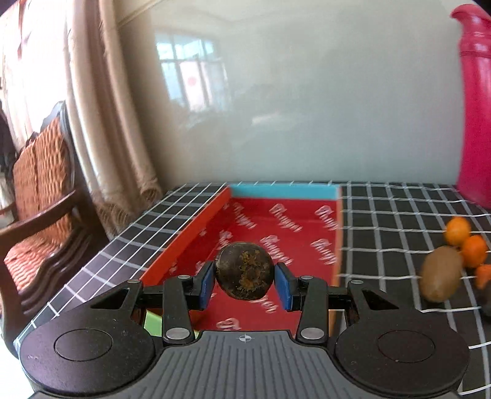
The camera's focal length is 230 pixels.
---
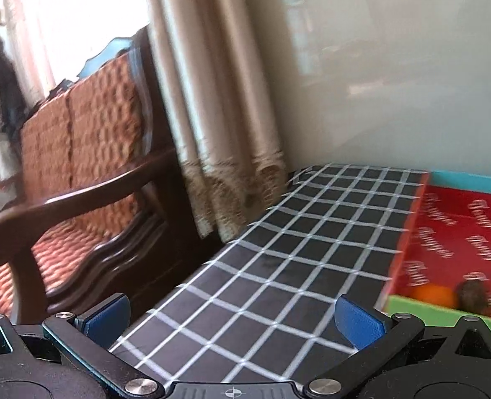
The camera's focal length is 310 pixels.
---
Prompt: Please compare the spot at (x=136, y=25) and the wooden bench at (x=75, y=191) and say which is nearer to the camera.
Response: wooden bench at (x=75, y=191)

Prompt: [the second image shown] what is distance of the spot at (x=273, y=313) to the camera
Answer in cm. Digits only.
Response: 27.1

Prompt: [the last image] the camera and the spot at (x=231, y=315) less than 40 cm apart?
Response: Yep

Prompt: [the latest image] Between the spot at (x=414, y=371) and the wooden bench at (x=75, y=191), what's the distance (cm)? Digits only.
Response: 59.5

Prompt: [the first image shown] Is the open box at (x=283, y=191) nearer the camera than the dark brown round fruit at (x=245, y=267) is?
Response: Nope

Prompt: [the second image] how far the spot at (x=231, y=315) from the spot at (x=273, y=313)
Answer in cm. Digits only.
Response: 3.9

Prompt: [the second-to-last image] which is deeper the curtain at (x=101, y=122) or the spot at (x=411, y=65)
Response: curtain at (x=101, y=122)

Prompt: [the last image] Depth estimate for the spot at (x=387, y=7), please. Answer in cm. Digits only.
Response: 42.4

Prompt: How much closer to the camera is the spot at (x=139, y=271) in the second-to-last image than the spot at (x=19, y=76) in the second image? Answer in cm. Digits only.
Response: 117.3

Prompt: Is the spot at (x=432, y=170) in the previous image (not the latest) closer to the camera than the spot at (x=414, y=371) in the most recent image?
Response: Nope

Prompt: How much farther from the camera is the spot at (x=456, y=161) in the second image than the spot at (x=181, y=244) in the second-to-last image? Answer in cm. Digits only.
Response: 20.7

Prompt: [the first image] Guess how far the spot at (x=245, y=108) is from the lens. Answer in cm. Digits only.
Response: 46.1

